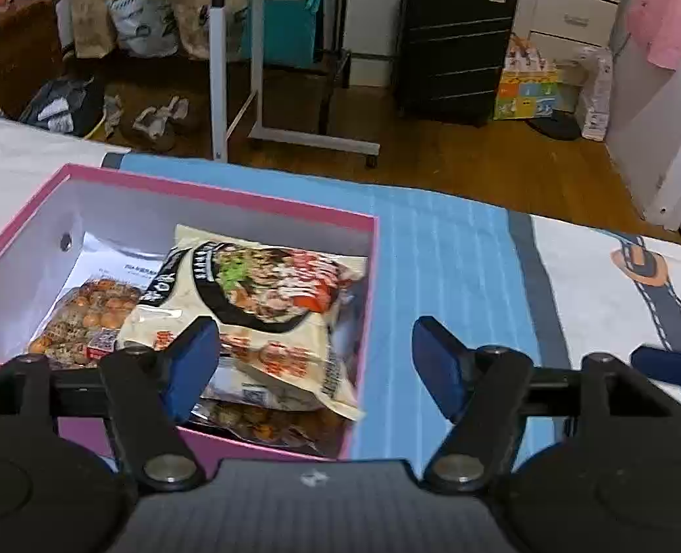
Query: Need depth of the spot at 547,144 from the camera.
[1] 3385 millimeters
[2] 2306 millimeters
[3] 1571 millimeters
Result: 3
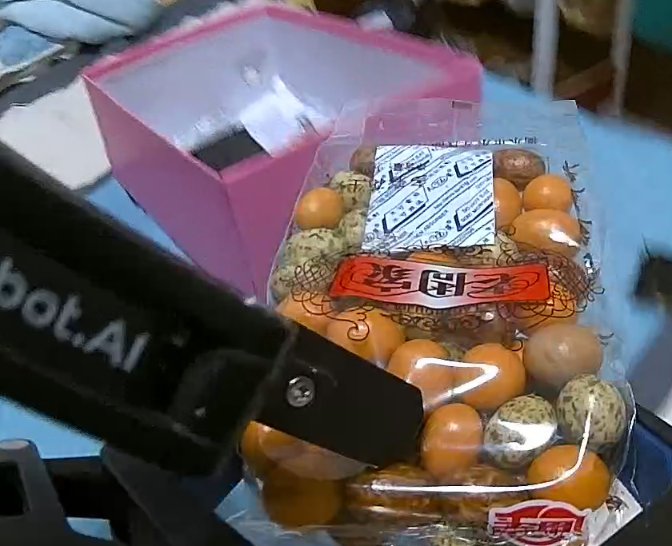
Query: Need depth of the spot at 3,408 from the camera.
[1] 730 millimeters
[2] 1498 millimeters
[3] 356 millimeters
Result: 3
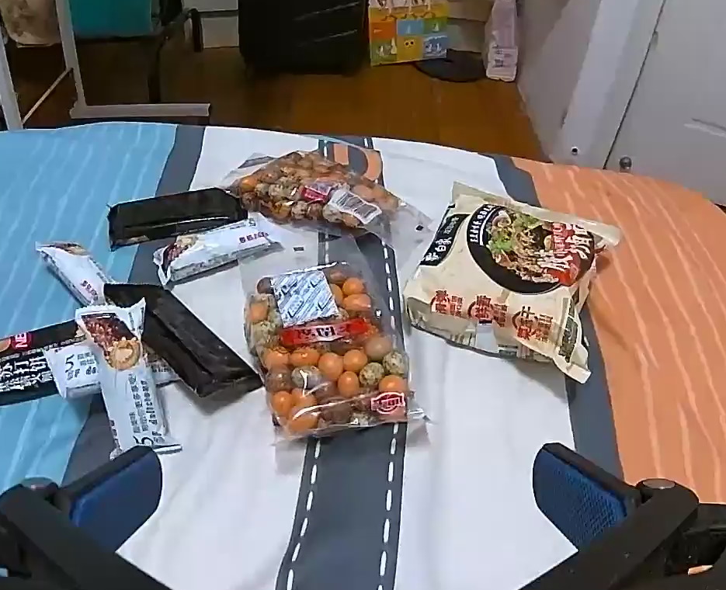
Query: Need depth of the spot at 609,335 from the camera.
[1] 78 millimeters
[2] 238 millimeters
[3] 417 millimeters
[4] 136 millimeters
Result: 3
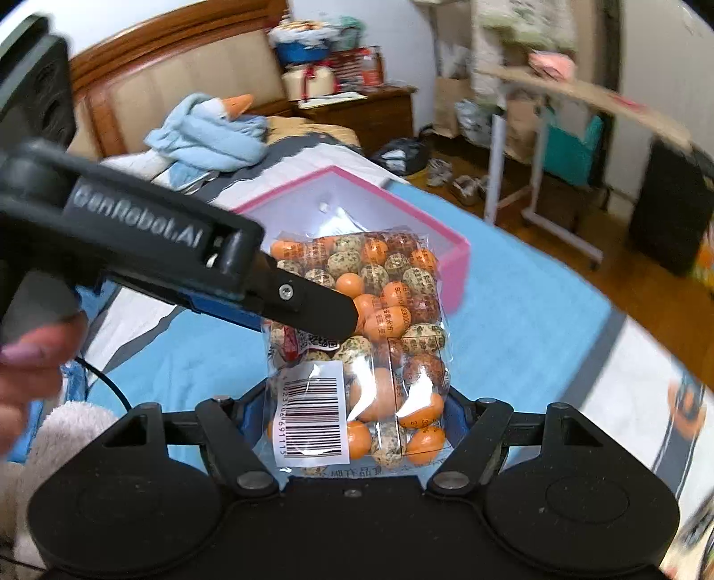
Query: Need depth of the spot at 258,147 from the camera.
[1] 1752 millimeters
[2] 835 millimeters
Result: 2
